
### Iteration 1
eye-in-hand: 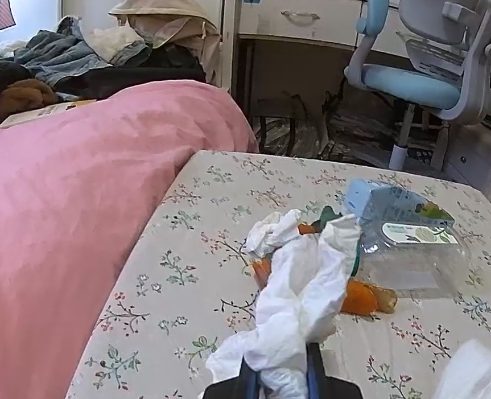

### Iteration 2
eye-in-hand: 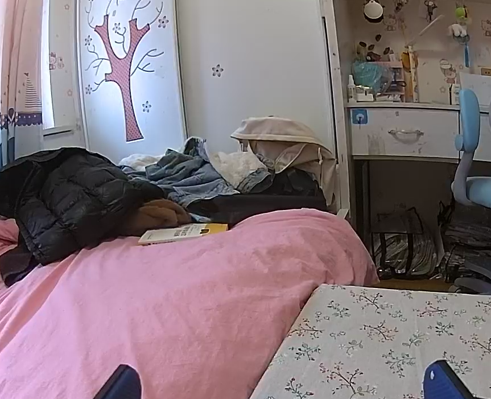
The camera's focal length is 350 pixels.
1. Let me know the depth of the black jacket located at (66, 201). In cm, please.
88.6
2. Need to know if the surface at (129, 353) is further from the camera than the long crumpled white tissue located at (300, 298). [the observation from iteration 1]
Yes
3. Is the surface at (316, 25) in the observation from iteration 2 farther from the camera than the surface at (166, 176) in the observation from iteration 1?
Yes
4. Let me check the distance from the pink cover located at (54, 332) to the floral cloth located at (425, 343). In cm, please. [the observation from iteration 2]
55.1
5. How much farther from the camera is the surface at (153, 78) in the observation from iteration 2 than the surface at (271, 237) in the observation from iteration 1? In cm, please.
112.5
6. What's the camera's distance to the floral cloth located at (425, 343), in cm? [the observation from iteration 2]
40.4
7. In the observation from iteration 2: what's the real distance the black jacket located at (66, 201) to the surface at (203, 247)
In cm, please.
45.7
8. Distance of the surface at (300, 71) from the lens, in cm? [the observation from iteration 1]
165.4
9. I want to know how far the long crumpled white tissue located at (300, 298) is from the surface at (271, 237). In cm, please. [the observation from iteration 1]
22.4
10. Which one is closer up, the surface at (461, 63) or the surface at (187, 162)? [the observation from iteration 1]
surface at (187, 162)
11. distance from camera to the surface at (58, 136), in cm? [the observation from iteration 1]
47.6
